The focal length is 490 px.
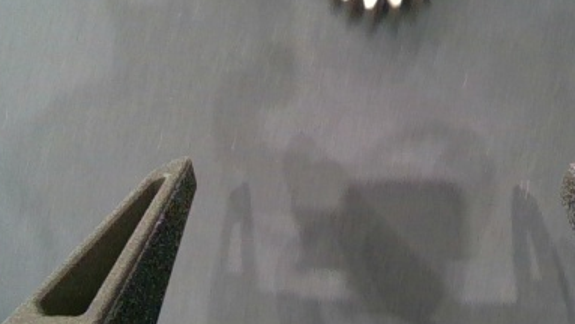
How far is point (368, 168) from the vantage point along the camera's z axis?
0.177 meters

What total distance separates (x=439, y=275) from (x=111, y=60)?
0.476ft

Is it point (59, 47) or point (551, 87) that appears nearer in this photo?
point (551, 87)

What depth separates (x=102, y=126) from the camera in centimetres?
19.0

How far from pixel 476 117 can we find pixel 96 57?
14.3 centimetres

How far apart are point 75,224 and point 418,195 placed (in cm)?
12.7

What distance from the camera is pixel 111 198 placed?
0.615 feet

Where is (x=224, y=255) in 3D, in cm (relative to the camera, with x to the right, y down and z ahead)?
(-2.3, 3.5, 18.1)

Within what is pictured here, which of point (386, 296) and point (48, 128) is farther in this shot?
point (48, 128)

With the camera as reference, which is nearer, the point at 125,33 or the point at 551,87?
the point at 551,87

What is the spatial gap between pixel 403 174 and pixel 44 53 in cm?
14.2

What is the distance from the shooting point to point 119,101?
190 mm

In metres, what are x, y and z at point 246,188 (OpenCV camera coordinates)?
(-0.014, 0.010, 0.182)

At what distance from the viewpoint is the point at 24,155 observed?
19.3cm

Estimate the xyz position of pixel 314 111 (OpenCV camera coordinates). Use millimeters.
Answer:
(10, -18, 181)

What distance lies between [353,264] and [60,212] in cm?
11.1

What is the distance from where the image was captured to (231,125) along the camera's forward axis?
0.604 ft

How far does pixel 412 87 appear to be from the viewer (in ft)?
0.580

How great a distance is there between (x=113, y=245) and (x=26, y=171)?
0.376 ft

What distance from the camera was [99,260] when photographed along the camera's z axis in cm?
9.4

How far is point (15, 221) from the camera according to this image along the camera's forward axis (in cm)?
19.1
